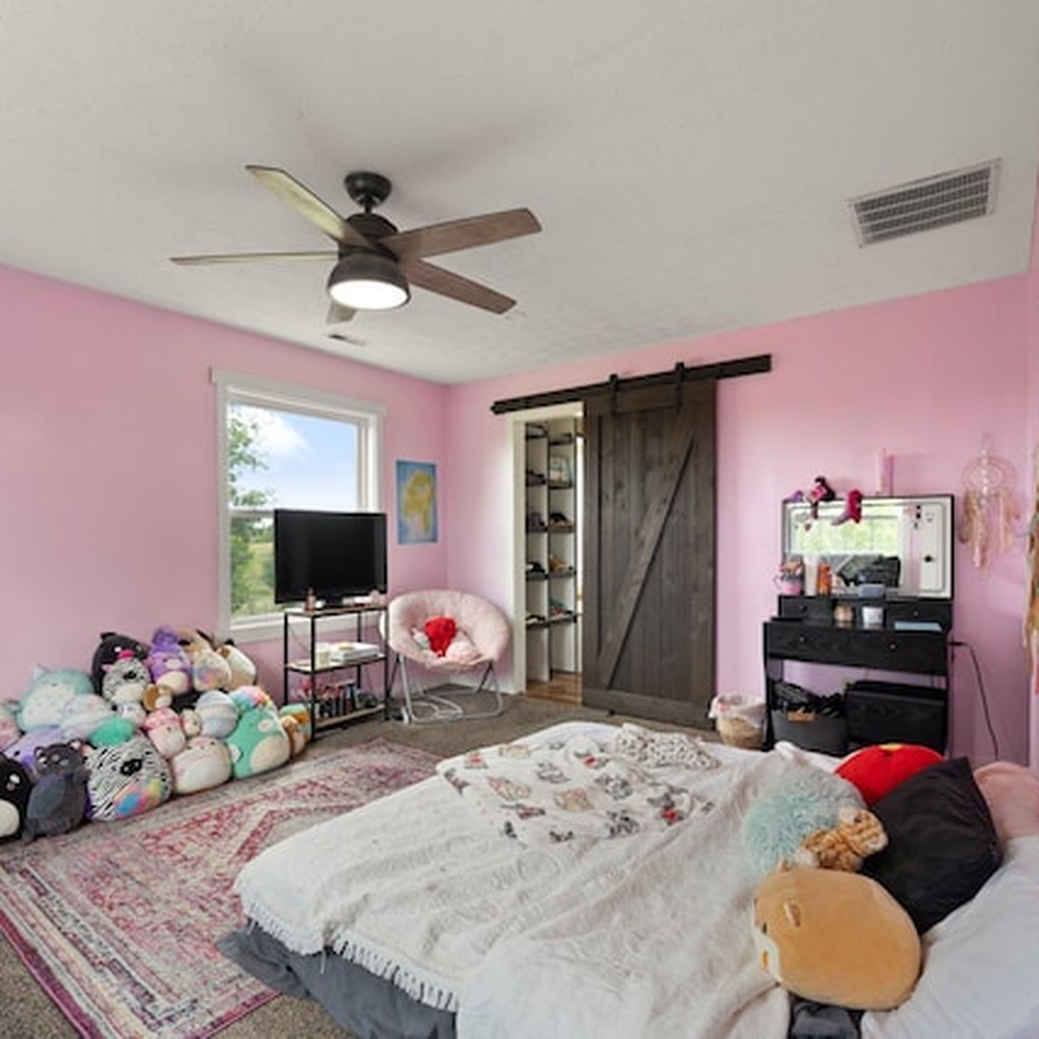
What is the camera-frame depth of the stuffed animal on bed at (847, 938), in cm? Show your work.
Edge pixels: (754, 938), (920, 938)
Physical span parallel to the image plane ≈ 30.8 cm
Apparent span = 920 − 754 = 166 px
Focal length ≈ 670 px
Distance from the camera = focal length × physical span ÷ apparent span = 670 × 30.8 ÷ 166 = 124.3 cm
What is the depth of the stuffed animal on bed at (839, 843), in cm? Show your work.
Edge pixels: (796, 865), (870, 810)
Physical span parallel to the image plane ≈ 20.5 cm
Apparent span = √((870 − 796)² + (865 − 810)²) = 92 px
Distance from the camera = focal length × physical span ÷ apparent span = 670 × 20.5 ÷ 92 = 149.3 cm
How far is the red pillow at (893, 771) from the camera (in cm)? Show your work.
Edge pixels: (863, 800), (939, 751)
Physical span parallel to the image plane ≈ 26.0 cm
Apparent span = √((939 − 863)² + (800 − 751)²) = 90 px
Distance from the camera = focal length × physical span ÷ apparent span = 670 × 26.0 ÷ 90 = 193.6 cm
